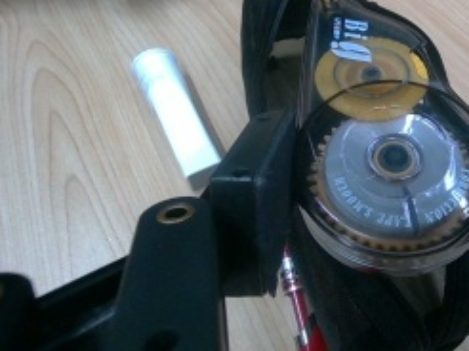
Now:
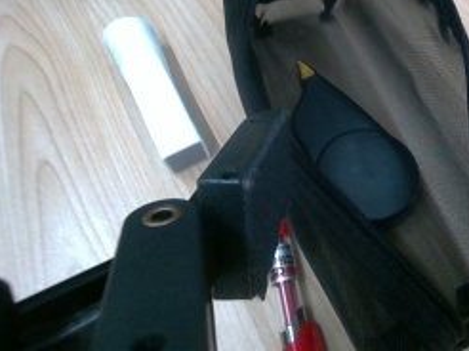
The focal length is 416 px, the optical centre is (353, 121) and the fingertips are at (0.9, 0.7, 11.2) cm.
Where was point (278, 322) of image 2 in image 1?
[288, 328]
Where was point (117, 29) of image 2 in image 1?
[145, 59]
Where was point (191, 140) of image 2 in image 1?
[210, 161]
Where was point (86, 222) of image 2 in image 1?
[112, 233]
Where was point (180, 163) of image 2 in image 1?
[199, 182]
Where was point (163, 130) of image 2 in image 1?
[184, 150]
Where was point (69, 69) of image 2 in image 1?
[96, 93]
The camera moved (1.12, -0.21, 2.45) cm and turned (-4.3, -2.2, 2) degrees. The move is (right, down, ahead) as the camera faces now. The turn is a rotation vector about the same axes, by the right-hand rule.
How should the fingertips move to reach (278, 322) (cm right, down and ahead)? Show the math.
Same point in image 1: (288, 328)
Lens distortion: small
With the camera's turn undone = (288, 328) rotated by (4.3, 2.2, -2) degrees = (313, 291)
Shift in x = 313 − 278 = 35 px
Pixels from centre = 313 − 353 = -40 px
Depth = (focal length × move right − pixels from centre × move ahead) / shift = (416 × 1.12 − (-40) × 2.45) / 35 = (465.92 − (-98)) / 35 = 563.92 / 35 = 16.1 cm
Right of the camera = (x − centre x) × depth / focal length = (278 − 353) × 16.1 / 416 = -2.9 cm
Down from the camera = (y − centre y) × depth / focal length = (322 − 121) × 16.1 / 416 = 7.8 cm
From the fingertips = (right, down, depth) − fingertips = (-2.9, 7.8, 16.1) − (0.9, 0.7, 11.2) = (-3.8, 7.1, 4.9) cm
Would closing now pinch that exact spot? no
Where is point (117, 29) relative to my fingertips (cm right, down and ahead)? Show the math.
Same point in image 1: (145, 59)
Lens distortion: small
With the camera's turn undone = (145, 59) rotated by (4.3, 2.2, -2) degrees = (159, 35)
Shift in x = 159 − 117 = 42 px
Pixels from centre = 159 − 353 = -194 px
Depth = (focal length × move right − pixels from centre × move ahead) / shift = (416 × 1.12 − (-194) × 2.45) / 42 = (465.92 − (-475.3)) / 42 = 941.22 / 42 = 22.4 cm
Right of the camera ≈ -12.9 cm
Down from the camera ≈ -5.0 cm
From the fingertips = (right, down, depth) − fingertips = (-12.9, -5.0, 22.4) − (0.9, 0.7, 11.2) = (-13.8, -5.7, 11.2) cm
Would closing now pinch that exact spot? no
